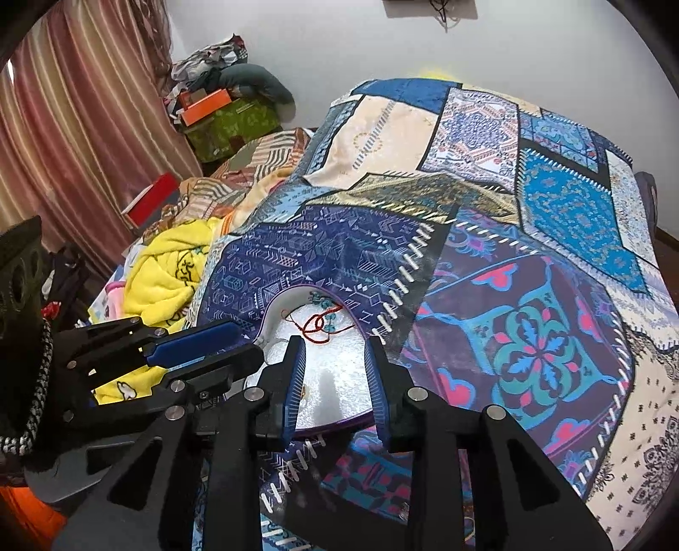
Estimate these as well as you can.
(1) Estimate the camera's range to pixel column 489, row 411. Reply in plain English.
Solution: The depth is 63 mm.
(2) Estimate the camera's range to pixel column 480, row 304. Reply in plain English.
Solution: The depth is 153 mm.
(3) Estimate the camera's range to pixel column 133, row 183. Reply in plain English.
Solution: The depth is 1218 mm.
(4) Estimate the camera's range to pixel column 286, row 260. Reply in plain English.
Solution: The depth is 223 mm.
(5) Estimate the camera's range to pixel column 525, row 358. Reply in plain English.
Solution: The depth is 125 mm.
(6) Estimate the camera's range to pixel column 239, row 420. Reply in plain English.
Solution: The depth is 67 mm.
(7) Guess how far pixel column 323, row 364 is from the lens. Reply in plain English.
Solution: Maybe 152 mm.
